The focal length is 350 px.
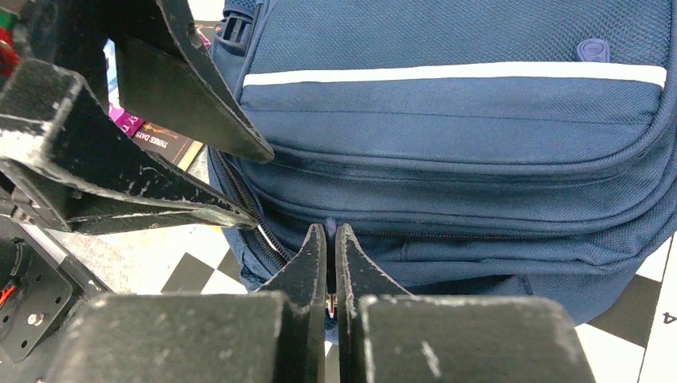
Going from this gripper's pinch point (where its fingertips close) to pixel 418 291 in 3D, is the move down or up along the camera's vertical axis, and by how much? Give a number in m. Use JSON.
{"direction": "down", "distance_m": 0.033}

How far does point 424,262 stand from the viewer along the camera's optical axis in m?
0.168

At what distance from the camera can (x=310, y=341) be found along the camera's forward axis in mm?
50

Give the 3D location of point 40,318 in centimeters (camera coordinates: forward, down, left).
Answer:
(29.2, 10.8, 25.3)

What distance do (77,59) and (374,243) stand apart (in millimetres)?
141

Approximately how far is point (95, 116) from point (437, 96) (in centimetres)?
14.9

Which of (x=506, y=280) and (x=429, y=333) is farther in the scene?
(x=506, y=280)

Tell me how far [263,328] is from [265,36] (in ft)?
0.805

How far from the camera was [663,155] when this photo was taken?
14.9cm

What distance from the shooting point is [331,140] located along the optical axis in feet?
0.611

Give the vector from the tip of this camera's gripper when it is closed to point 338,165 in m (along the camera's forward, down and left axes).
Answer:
(0.034, -0.031, -0.002)

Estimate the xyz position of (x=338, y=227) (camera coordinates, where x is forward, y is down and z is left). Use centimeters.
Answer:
(14.0, 1.4, 0.0)

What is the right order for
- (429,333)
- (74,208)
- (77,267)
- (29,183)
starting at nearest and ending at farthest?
1. (429,333)
2. (29,183)
3. (74,208)
4. (77,267)

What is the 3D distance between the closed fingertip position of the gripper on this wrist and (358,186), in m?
0.040

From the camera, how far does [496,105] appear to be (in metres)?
0.167

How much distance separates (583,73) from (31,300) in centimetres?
44.0

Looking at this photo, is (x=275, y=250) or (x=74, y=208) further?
(x=275, y=250)

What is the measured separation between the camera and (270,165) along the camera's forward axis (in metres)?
0.206

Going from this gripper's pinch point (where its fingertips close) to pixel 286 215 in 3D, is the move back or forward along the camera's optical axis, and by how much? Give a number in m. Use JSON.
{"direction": "forward", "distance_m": 0.047}

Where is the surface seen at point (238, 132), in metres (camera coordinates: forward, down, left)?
(0.166, -0.029, 0.048)

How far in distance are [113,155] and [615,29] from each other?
21.8 cm

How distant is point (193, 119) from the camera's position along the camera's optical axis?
6.38 inches

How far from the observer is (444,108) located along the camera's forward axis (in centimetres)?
17.5

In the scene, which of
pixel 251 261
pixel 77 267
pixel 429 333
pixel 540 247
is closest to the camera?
pixel 429 333

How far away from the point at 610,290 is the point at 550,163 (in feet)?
0.261

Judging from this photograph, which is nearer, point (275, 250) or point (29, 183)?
point (29, 183)

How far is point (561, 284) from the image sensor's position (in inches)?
6.55
